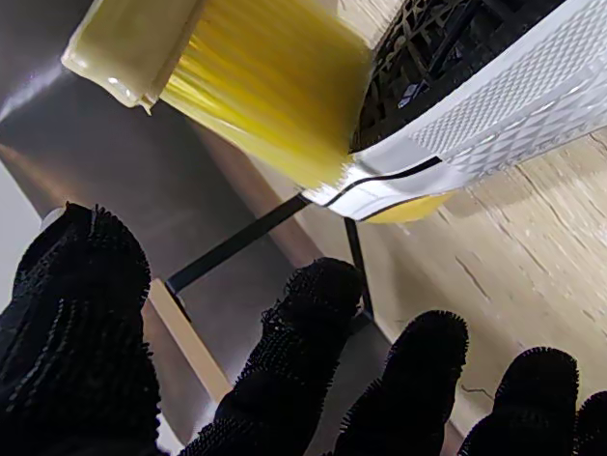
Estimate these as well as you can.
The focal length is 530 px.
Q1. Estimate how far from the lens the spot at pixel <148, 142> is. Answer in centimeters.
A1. About 58.7 cm

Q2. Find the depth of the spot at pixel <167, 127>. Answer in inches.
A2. About 23.4 in

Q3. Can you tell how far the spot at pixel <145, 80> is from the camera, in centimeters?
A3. About 12.5 cm

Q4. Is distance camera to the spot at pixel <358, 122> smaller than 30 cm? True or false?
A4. True

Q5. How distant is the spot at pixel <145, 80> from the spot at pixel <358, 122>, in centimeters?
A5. About 6.4 cm

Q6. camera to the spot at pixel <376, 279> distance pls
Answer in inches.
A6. About 17.3 in

